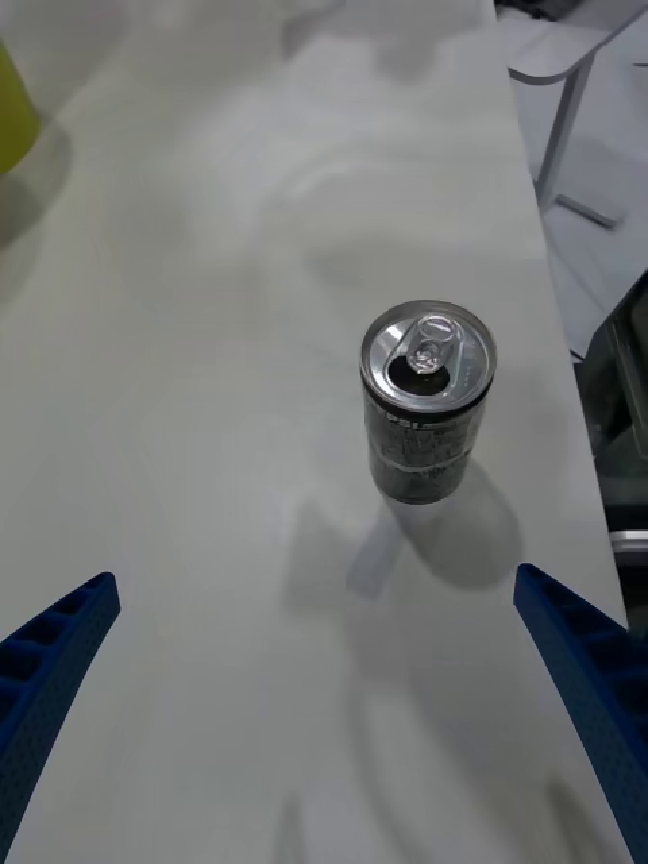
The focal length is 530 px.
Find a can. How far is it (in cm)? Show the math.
Location: (427, 401)
Endpoints: (365, 402), (483, 402)
Size in the image = 483 − 365 = 118 px
Real size ≈ 4.6 cm
Depth = focal length × real size ÷ size in the image = 530 × 4.6 ÷ 118 = 20.7 cm
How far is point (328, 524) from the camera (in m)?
0.286
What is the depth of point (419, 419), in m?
0.199
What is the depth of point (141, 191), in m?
0.433
